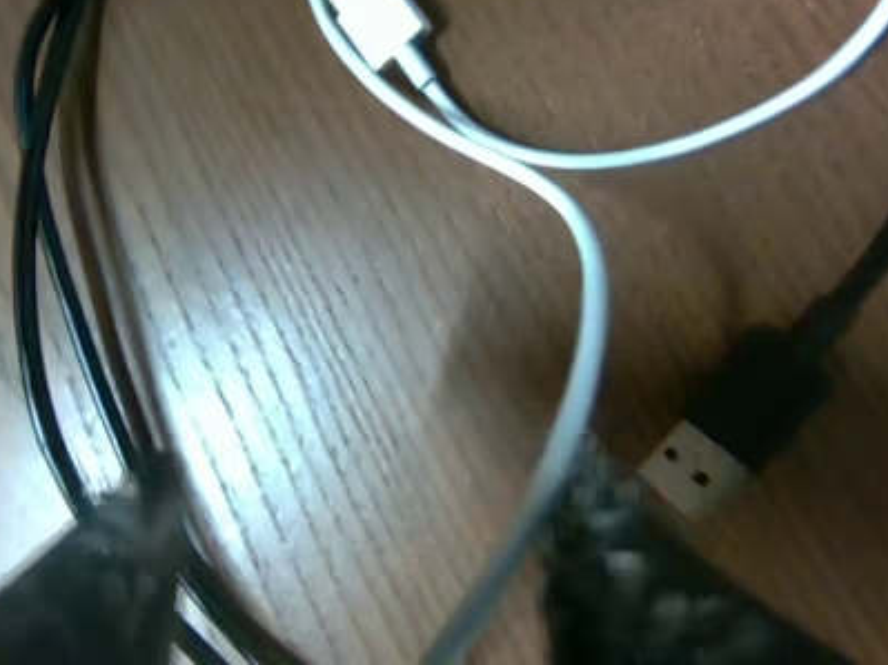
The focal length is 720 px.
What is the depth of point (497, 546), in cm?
14.3
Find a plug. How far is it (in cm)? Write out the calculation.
Pixel: (764, 390)
Endpoints: (667, 502), (807, 341)
Size in pixels = sqrt((807 - 667)^2 + (502 - 341)^2) = 213 px
True size ≈ 3.8 cm
Distance = focal length * true size / size in pixels = 720 * 3.8 / 213 = 12.8 cm
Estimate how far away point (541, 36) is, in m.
0.141
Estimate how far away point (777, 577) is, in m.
0.131
